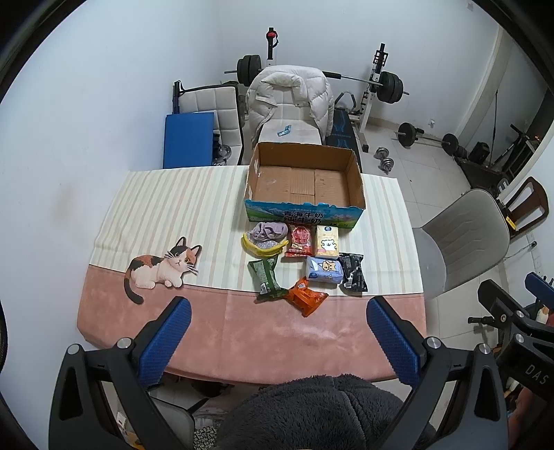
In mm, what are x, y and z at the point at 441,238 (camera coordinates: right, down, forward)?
(835, 17, 867)

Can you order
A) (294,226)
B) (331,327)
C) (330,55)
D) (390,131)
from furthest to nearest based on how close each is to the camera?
1. (390,131)
2. (330,55)
3. (294,226)
4. (331,327)

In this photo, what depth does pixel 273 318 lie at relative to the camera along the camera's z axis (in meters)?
0.500

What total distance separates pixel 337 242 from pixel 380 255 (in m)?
0.152

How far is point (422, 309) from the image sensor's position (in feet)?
1.641

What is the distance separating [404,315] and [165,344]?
0.605 meters

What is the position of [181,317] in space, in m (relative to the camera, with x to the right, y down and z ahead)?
(-0.055, 0.047, 0.106)

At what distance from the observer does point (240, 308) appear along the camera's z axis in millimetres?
509

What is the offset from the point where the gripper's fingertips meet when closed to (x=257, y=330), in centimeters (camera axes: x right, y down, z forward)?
(-5.4, 19.7, 35.4)

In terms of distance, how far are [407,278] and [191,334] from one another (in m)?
0.623

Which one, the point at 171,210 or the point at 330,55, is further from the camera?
the point at 330,55

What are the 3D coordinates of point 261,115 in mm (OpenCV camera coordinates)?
(-126, -835, 1315)

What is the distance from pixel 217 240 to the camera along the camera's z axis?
599 millimetres

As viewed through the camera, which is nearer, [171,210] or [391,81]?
[171,210]

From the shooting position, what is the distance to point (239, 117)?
1.084 metres

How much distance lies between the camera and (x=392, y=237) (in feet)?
2.015

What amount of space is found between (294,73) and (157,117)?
87.1cm

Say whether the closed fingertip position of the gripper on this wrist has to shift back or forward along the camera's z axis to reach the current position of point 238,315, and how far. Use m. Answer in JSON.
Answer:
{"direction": "forward", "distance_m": 0.370}

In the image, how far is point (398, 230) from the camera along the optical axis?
0.626 meters

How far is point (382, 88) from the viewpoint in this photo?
4.491 feet

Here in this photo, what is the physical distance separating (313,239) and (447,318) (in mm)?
1344

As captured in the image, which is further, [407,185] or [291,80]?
[407,185]

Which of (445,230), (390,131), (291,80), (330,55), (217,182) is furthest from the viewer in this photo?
(390,131)

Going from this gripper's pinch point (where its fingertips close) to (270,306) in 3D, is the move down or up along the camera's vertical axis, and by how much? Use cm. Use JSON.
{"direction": "down", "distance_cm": 14.3}

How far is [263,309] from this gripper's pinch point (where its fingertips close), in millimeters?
410

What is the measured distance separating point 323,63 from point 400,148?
1.202 m

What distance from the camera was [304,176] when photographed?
0.710 metres
